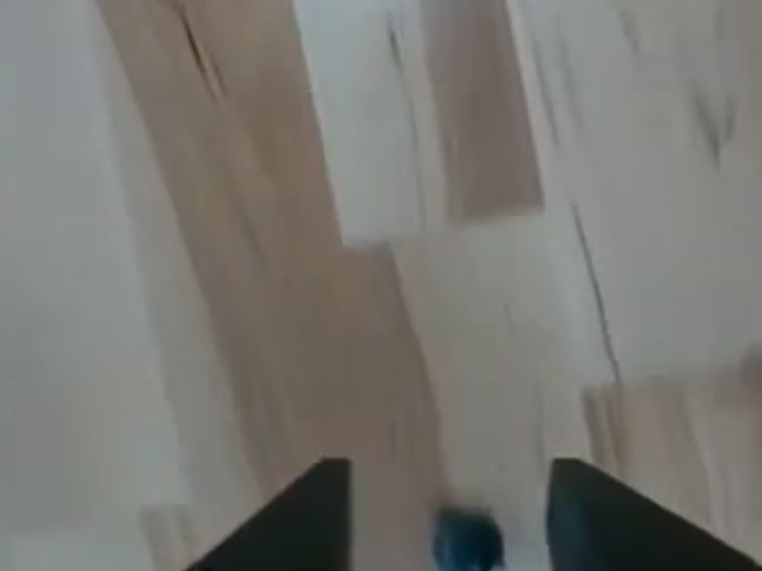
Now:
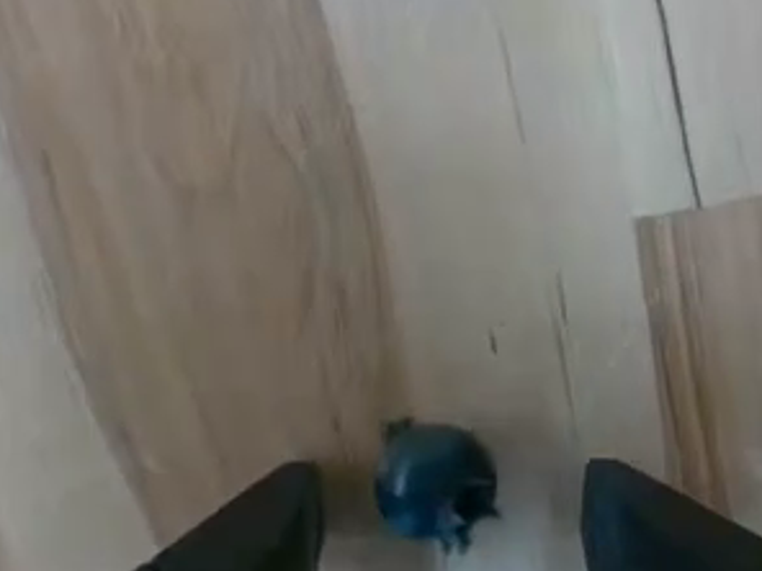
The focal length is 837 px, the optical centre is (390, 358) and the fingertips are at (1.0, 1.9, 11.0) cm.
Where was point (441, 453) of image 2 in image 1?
[471, 532]
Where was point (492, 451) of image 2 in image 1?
[501, 530]
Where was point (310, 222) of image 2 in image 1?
[393, 396]
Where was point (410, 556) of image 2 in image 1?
out of view
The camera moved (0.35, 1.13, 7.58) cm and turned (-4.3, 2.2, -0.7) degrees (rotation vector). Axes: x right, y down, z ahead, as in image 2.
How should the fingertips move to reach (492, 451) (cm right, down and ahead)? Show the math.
Match in image 1: (501, 530)
Lens distortion: small
With the camera's turn undone = (501, 530) rotated by (4.3, -2.2, 0.7) degrees = (466, 466)
Disparity in x = 466 - 492 = -26 px
Pixels from centre = 466 - 390 = 76 px
Depth = (focal length * move right - pixels from centre * move ahead) / disparity = (837 * 0.35 - 76 * 7.58) / (-26) = (292.95 - 576.08) / (-26) = -283.13 / (-26) = 10.9 cm
Right of the camera = (x - centre x) * depth / focal length = (492 - 390) * 10.9 / 837 = 1.3 cm
Down from the camera = (y - centre y) * depth / focal length = (451 - 358) * 10.9 / 837 = 1.2 cm
From the fingertips = (right, down, depth) - fingertips = (1.3, 1.2, 10.9) - (1.0, 1.9, 11.0) = (0.3, -0.7, -0.1) cm
Would closing now pinch that exact spot? yes
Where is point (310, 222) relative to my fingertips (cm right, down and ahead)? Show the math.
Match in image 1: (393, 396)
Lens distortion: small
With the camera's turn undone = (393, 396) rotated by (4.3, -2.2, 0.7) degrees = (361, 333)
Disparity in y = 333 - 222 = 111 px
Pixels from centre = 333 - 358 = -25 px
Depth = (focal length * move down - pixels from centre * move ahead) / disparity = (837 * 1.13 - (-25) * 7.58) / 111 = (945.81 - (-189.5)) / 111 = 1135.31 / 111 = 10.2 cm
Right of the camera = (x - centre x) * depth / focal length = (310 - 390) * 10.2 / 837 = -1.0 cm
Down from the camera = (y - centre y) * depth / focal length = (222 - 358) * 10.2 / 837 = -1.7 cm
From the fingertips = (right, down, depth) - fingertips = (-1.0, -1.7, 10.2) - (1.0, 1.9, 11.0) = (-2.0, -3.6, -0.8) cm
Would closing now pinch that exact spot? no
